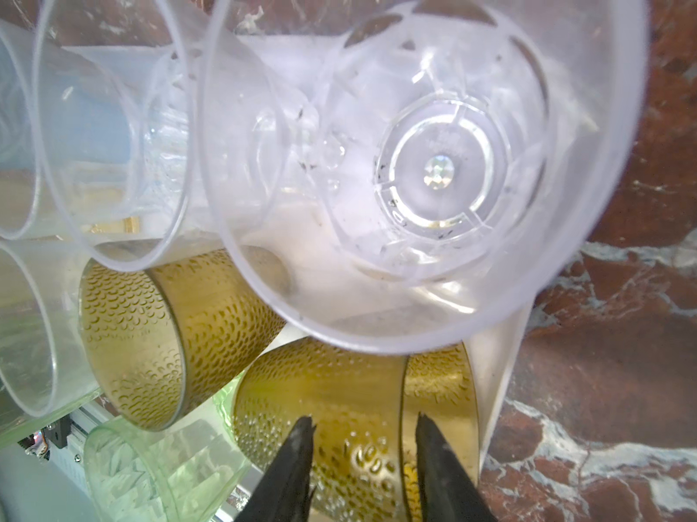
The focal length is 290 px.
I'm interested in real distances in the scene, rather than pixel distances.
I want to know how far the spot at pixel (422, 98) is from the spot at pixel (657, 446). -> 17 centimetres
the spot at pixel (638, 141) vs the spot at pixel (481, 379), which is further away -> the spot at pixel (481, 379)
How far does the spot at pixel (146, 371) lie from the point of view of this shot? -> 15 centimetres
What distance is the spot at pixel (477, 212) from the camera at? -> 12 centimetres
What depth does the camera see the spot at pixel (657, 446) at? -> 11 centimetres
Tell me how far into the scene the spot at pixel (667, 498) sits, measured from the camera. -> 11 centimetres
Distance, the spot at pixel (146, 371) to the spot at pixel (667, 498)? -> 23 centimetres
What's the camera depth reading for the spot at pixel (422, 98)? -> 13 centimetres
